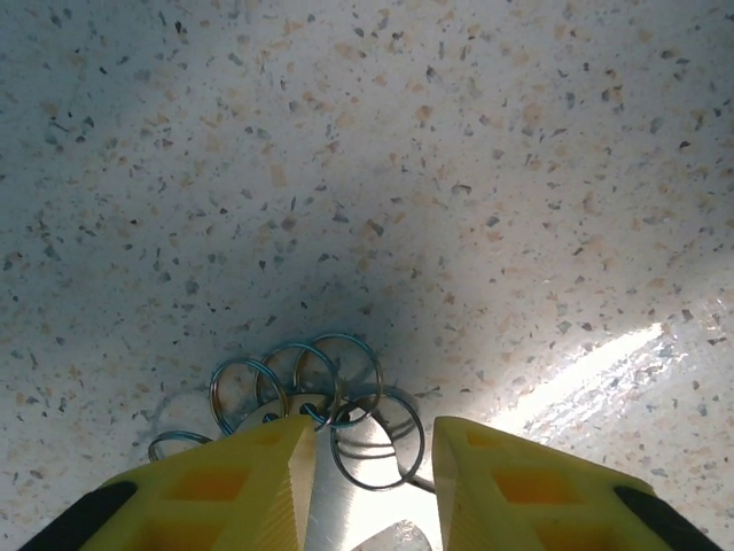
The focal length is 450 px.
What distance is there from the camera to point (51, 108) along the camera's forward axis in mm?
104

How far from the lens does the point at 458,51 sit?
0.099m

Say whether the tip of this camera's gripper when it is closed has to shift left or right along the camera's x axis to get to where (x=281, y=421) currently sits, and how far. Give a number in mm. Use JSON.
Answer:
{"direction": "left", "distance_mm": 18}

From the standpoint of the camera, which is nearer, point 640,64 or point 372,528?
point 640,64

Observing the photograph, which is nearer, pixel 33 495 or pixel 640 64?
pixel 640 64

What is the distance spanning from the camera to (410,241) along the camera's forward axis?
10.7 cm

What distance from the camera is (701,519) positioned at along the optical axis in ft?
0.380

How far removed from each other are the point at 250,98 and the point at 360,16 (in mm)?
31

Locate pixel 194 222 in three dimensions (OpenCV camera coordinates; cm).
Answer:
(-4.2, -1.3, 10.7)

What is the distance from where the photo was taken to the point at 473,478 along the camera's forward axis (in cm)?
6.5

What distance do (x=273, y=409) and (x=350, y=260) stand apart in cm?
4.3

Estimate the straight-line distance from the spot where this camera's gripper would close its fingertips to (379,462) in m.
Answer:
0.027

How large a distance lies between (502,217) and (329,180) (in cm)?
4.2

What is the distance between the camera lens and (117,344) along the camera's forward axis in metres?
0.113

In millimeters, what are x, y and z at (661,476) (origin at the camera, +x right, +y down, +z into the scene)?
(76, 52, 114)

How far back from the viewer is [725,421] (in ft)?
0.366

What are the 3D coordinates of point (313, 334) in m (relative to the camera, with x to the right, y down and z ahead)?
(-0.013, 0.015, 0.111)

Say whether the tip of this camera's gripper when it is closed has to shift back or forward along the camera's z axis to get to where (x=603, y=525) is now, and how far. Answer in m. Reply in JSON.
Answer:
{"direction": "back", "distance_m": 0.037}

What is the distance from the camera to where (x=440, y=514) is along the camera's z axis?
0.282 feet

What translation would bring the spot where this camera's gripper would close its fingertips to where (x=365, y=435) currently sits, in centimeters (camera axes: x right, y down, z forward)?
(-0.2, 0.7, 2.2)

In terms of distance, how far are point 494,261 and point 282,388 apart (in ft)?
0.201

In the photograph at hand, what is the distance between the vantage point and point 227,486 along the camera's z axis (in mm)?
72

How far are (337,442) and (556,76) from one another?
102 millimetres
